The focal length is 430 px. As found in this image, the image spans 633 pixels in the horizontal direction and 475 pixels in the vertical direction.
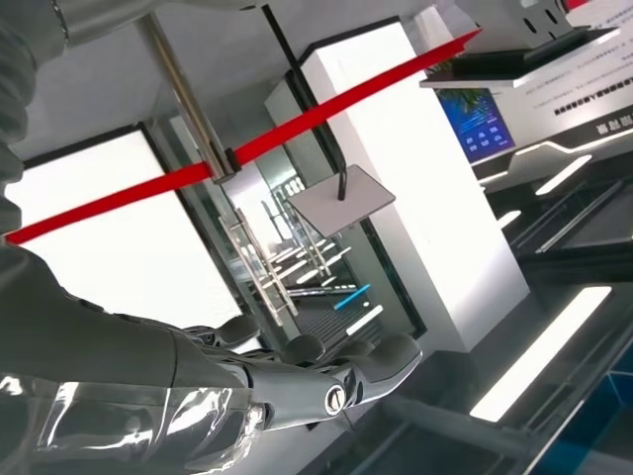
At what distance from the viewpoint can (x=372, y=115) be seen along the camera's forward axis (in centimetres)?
336.0

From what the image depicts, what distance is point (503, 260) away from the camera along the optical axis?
3.686m

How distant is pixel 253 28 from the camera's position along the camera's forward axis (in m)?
2.571

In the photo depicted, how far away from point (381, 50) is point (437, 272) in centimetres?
190.7

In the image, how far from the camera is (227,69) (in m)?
2.969

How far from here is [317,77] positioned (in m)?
3.447

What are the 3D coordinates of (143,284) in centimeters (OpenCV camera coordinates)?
(-117.9, 32.2, 287.6)

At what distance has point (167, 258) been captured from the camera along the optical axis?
296.4 centimetres

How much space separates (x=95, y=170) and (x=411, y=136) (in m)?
2.400

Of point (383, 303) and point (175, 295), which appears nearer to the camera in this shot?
point (175, 295)

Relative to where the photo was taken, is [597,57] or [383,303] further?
[597,57]

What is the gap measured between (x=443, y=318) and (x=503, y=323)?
0.571 meters

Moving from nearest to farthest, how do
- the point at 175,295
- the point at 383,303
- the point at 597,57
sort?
1. the point at 175,295
2. the point at 383,303
3. the point at 597,57

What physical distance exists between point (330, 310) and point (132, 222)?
75.53 inches

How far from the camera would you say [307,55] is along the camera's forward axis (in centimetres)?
342.1

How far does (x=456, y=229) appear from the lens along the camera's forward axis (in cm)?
352.7

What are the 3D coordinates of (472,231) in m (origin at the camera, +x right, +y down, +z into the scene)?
(1.308, -0.053, 3.591)

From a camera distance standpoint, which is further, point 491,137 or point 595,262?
point 491,137

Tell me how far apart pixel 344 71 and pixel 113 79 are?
5.935 feet

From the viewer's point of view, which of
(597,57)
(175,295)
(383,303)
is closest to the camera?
(175,295)

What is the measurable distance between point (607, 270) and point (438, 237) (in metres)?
1.452

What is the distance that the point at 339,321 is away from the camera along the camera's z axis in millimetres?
3960

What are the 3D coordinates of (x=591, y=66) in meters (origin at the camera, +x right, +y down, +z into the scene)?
(4.060, -2.516, 6.306)
